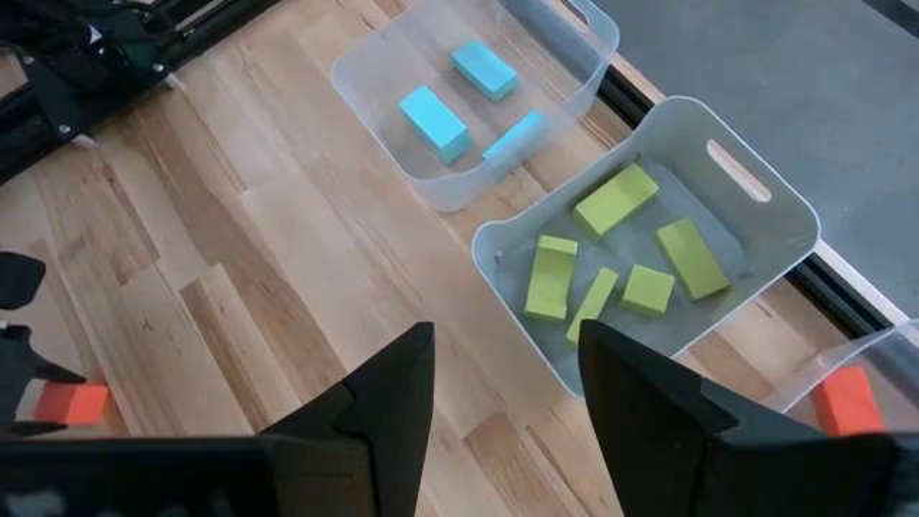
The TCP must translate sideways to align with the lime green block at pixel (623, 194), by 0.11m to the right.
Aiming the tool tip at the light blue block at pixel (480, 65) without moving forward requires 0.00m to the left and 0.07m up.
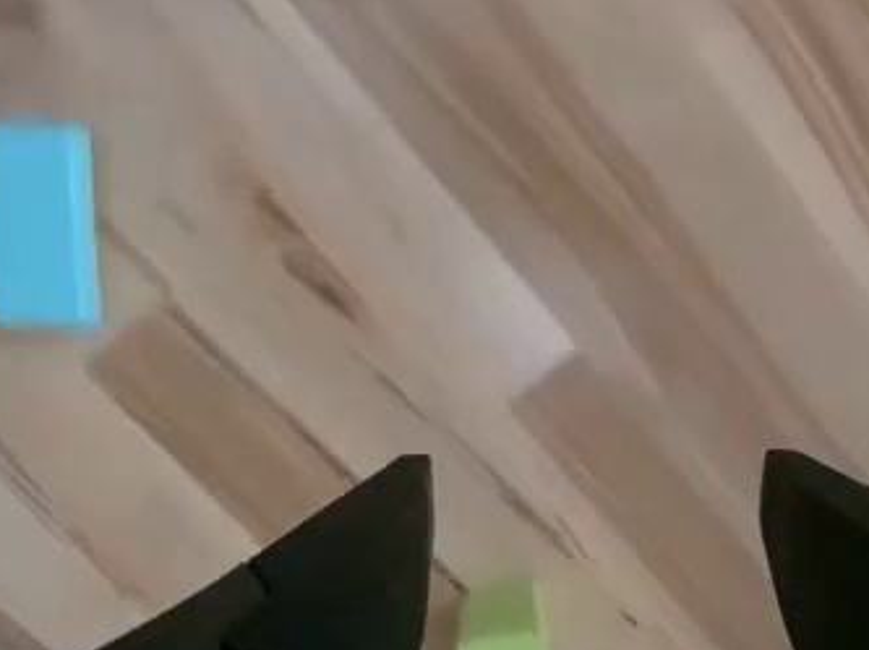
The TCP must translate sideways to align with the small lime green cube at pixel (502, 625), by 0.02m to the left.
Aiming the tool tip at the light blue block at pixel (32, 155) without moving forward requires 0.16m to the left and 0.02m up.
